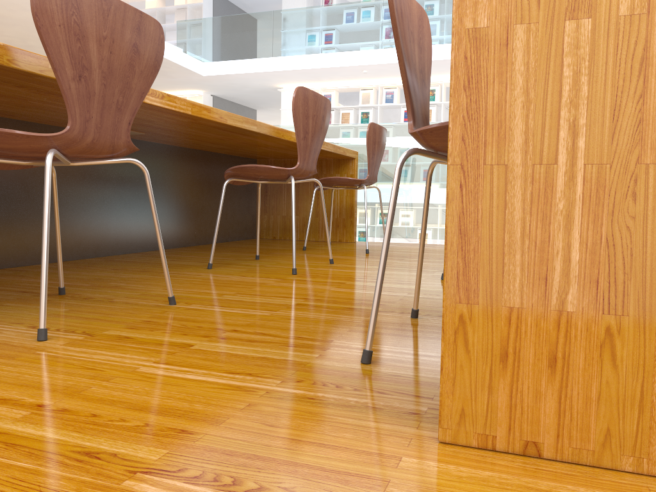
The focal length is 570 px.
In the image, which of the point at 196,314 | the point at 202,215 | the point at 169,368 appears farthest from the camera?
the point at 202,215

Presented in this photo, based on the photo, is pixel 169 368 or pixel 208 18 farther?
pixel 208 18

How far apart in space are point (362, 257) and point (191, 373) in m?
1.96

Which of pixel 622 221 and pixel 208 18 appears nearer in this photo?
pixel 622 221

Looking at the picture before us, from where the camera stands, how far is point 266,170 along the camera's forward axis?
7.00 feet

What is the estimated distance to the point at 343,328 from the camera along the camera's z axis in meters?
1.21

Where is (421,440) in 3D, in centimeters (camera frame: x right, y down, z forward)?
(11, 22, 65)

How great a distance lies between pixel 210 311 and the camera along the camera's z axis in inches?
53.9

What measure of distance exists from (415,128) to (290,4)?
1008 cm

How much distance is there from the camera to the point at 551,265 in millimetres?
587

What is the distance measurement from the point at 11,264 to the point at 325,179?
1567mm

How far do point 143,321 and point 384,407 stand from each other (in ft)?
2.26

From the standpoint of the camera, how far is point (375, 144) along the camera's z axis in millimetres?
3072

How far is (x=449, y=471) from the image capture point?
572 millimetres

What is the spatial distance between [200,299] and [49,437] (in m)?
0.90

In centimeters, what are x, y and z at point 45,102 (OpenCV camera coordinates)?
(-87, -44, 174)

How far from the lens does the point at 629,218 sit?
1.84 ft

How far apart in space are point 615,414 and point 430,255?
2.41 meters

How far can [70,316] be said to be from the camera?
129 cm

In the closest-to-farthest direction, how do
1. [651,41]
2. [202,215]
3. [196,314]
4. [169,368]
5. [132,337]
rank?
[651,41] → [169,368] → [132,337] → [196,314] → [202,215]

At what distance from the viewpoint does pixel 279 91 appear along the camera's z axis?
10.8m

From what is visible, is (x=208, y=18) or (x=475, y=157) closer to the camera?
(x=475, y=157)

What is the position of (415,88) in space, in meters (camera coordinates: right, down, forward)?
(0.17, -0.30, 1.08)
